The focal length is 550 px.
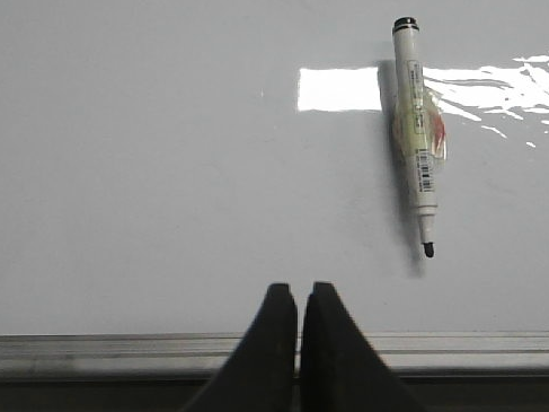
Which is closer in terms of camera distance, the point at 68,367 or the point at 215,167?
the point at 68,367

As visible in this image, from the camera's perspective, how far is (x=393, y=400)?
7.5 centimetres

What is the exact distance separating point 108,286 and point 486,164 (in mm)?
220

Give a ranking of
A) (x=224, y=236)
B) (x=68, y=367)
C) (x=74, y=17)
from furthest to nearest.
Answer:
(x=74, y=17) > (x=224, y=236) > (x=68, y=367)

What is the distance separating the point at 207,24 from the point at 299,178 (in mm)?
115

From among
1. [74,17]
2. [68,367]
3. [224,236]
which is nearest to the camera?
[68,367]

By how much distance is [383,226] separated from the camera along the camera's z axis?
1.008ft

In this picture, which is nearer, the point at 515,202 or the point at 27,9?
the point at 515,202

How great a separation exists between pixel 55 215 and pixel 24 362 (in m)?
0.074

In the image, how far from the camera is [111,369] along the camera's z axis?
277mm

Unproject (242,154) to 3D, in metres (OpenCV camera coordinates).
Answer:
(-0.018, -0.030, 0.317)

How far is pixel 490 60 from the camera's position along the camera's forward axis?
1.110ft

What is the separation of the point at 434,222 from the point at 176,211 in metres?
0.139

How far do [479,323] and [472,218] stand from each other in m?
0.057

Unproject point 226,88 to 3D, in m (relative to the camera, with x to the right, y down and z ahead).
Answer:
(-0.029, -0.070, 0.329)

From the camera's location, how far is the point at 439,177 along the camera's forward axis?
1.037 ft

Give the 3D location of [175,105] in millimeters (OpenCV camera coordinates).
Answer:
(-58, -59, 325)

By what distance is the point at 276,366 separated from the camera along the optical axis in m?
0.083

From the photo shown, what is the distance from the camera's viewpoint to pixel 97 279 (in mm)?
296

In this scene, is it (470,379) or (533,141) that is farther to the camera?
(533,141)

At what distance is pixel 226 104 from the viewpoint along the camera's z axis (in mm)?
326

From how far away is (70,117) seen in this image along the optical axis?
0.321 m

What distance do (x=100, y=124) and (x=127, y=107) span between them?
1.8 cm
